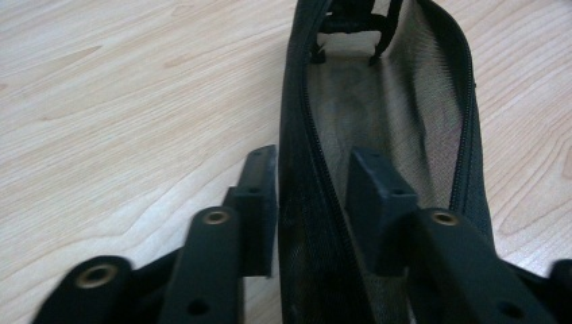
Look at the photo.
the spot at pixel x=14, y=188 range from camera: 17.9 centimeters
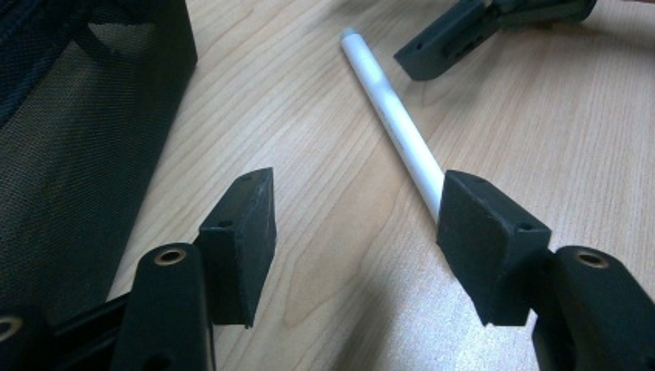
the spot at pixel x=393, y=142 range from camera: 16.5 centimeters
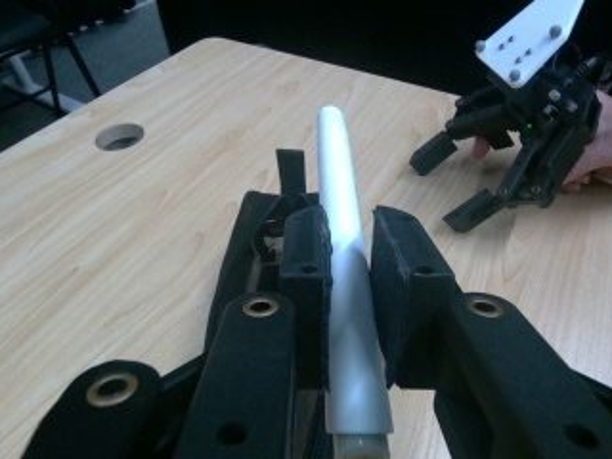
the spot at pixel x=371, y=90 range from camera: 49.0 centimeters
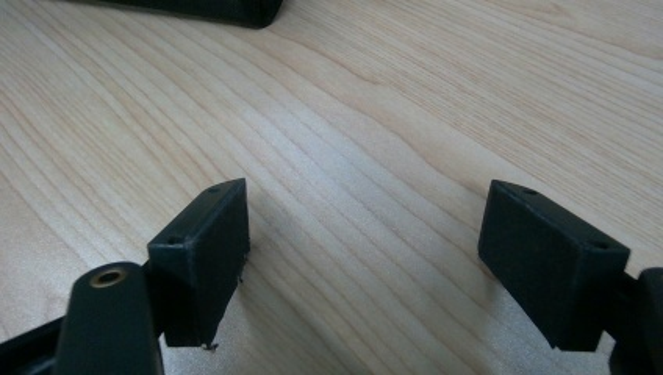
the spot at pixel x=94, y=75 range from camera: 14.0 centimeters
